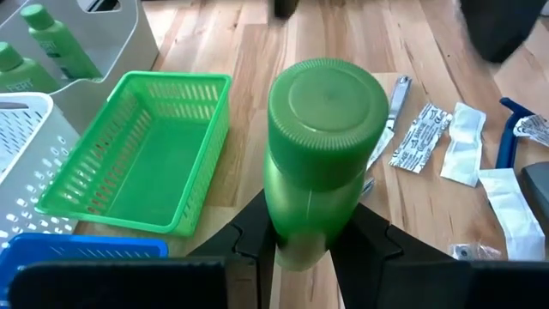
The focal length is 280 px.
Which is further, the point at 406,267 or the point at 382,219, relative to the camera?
the point at 382,219

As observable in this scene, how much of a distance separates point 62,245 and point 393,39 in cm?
40.9

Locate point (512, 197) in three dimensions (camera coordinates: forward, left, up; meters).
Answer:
(0.216, -0.185, -0.032)

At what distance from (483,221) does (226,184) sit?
21.6 centimetres

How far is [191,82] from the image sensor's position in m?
0.271

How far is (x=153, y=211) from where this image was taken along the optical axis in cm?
24.9

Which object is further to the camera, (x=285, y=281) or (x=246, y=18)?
(x=246, y=18)

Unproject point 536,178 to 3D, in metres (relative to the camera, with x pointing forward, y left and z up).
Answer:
(0.215, -0.203, -0.017)

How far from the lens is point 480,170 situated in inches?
9.22

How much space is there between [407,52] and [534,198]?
21.3 centimetres

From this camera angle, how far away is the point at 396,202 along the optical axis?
0.770 feet

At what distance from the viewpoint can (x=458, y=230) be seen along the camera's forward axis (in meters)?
0.216

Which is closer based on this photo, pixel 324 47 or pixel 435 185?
pixel 435 185

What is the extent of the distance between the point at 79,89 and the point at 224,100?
129 millimetres

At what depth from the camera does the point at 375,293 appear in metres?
0.065

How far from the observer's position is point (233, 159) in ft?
0.910

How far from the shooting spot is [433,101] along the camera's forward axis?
296 mm
